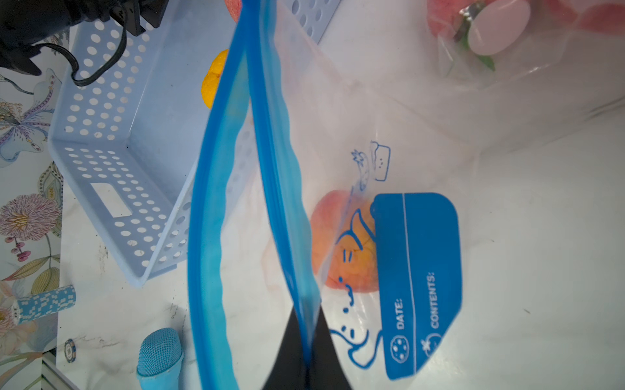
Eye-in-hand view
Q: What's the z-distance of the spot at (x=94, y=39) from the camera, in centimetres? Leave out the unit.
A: 25.8
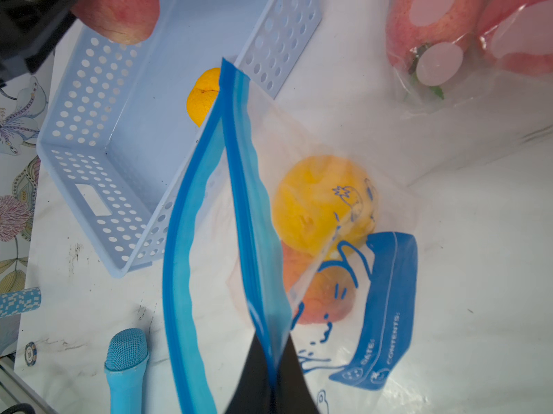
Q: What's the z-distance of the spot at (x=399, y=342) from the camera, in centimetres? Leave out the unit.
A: 20.1
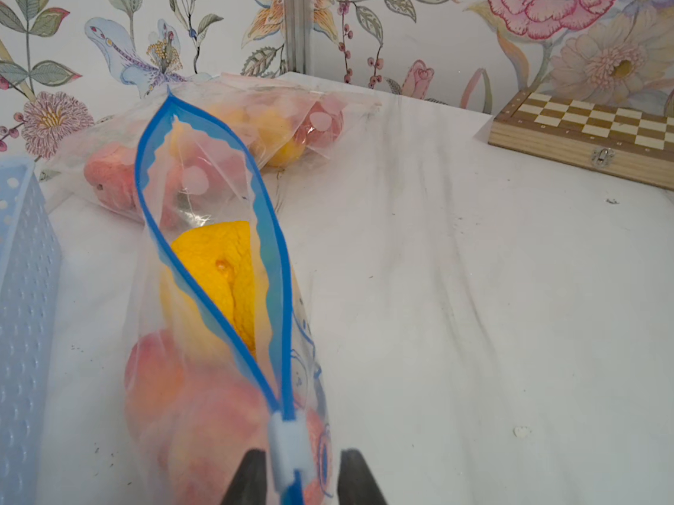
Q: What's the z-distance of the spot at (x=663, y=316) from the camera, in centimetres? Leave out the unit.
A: 31.8
